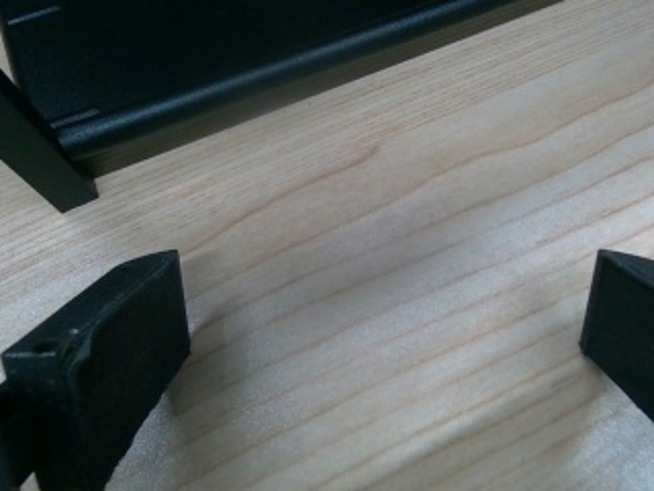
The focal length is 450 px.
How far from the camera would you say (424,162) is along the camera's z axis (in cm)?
9.7

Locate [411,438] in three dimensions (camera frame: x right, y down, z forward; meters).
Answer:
(0.015, 0.034, 0.077)

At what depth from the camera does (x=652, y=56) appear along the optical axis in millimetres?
106

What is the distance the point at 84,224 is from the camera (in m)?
0.094

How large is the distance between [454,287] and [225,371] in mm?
46

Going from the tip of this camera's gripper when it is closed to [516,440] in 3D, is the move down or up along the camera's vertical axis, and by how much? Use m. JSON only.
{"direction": "down", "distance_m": 0.026}

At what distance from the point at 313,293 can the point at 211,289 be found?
2.0 cm

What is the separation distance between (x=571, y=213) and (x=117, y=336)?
87mm

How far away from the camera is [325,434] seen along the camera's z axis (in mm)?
77

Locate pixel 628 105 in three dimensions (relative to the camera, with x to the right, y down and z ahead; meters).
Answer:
(0.070, -0.033, 0.101)

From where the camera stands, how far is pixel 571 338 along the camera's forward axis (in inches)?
3.23

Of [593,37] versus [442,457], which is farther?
[593,37]

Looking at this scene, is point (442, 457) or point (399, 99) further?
point (399, 99)

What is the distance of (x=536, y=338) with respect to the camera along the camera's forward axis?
0.270ft

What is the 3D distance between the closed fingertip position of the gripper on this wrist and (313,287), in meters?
0.030

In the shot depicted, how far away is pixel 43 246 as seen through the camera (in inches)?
3.63

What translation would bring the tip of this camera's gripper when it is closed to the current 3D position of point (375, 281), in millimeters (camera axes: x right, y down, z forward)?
(-3, 0, -26)

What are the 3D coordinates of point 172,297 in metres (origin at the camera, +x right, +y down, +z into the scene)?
(-0.023, 0.008, 0.067)

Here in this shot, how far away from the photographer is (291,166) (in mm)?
97

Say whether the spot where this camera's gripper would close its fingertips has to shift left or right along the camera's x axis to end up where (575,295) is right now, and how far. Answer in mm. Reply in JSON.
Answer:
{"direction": "right", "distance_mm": 36}

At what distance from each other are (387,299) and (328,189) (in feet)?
0.088

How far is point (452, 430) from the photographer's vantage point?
7.7 centimetres

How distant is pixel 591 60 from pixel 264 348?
0.337 ft
